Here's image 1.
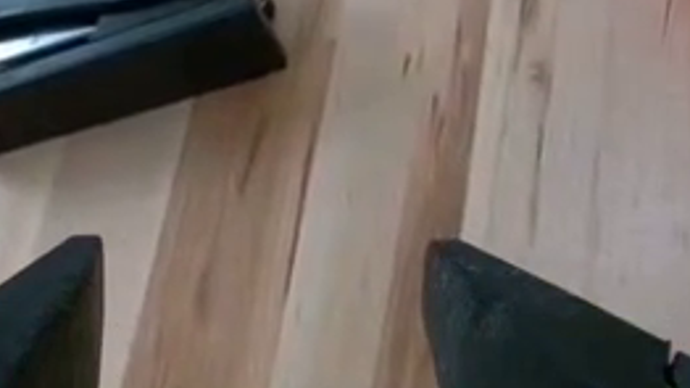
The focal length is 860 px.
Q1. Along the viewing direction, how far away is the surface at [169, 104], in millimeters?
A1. 273

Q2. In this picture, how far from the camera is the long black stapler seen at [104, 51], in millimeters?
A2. 249

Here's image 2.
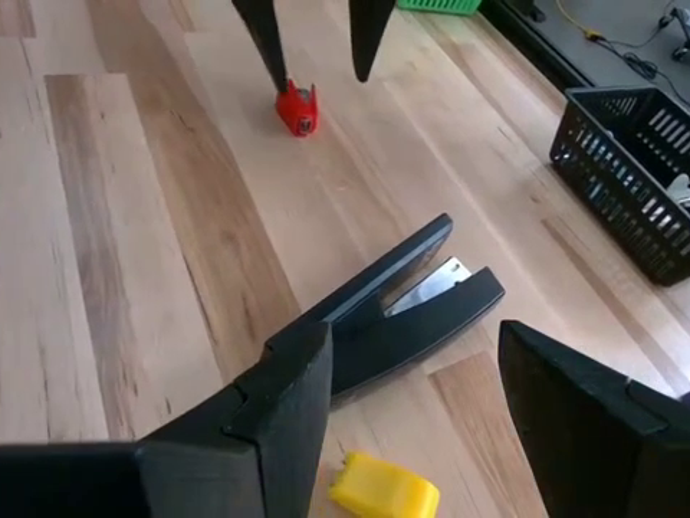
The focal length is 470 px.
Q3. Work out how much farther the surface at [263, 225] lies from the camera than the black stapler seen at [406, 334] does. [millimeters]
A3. 58

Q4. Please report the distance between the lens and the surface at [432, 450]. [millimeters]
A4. 200

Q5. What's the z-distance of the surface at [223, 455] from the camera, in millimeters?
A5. 50

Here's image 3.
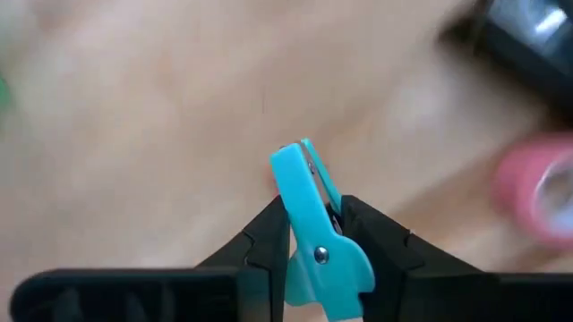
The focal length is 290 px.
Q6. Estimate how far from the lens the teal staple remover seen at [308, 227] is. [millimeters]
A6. 81

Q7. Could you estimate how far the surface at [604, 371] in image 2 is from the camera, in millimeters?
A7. 75

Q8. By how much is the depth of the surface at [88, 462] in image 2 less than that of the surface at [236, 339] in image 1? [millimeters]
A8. 206

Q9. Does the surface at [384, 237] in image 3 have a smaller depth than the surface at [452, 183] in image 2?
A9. Yes.

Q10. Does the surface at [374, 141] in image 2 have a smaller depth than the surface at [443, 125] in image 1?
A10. No.

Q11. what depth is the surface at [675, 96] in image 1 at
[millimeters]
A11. 239

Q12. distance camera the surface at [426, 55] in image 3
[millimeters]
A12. 181

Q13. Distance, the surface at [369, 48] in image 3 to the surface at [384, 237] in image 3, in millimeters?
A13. 146

